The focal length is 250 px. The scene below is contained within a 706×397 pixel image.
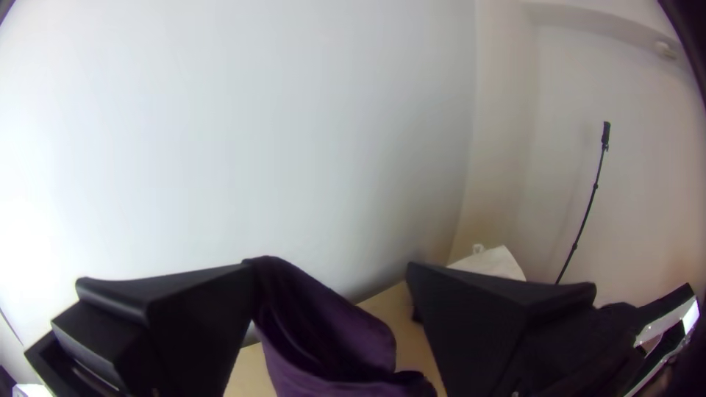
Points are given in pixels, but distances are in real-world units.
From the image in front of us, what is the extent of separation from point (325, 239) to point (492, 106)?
943 mm

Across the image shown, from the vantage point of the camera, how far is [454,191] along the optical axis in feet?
3.06

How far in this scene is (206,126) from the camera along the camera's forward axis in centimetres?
42.2

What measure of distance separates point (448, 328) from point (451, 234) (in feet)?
3.52

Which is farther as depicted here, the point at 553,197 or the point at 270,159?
the point at 553,197

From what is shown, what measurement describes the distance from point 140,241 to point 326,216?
449 mm

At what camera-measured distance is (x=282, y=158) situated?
20.78 inches

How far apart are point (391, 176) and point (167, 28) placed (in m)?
0.68

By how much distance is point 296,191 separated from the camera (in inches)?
22.56

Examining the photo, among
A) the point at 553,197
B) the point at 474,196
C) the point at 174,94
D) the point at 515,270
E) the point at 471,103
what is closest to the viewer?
the point at 174,94

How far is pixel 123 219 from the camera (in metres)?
0.38

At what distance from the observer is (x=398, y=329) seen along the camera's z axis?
1.849 ft

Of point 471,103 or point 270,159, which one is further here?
point 471,103

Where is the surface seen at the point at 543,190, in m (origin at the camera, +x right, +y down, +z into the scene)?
(1.419, -0.092, 1.299)

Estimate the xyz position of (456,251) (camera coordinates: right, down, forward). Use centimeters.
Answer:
(59.0, 23.5, 112.2)

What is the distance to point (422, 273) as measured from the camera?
0.09 meters

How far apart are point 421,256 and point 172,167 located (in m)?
0.89

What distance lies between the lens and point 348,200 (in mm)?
662

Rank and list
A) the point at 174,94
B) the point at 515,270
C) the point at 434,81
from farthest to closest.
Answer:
the point at 434,81 > the point at 515,270 > the point at 174,94

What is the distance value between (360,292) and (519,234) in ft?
4.74

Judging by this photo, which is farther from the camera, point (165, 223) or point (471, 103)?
point (471, 103)

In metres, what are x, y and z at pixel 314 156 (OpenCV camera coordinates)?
(-0.047, -0.106, 0.567)

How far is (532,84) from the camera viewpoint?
3.769 ft
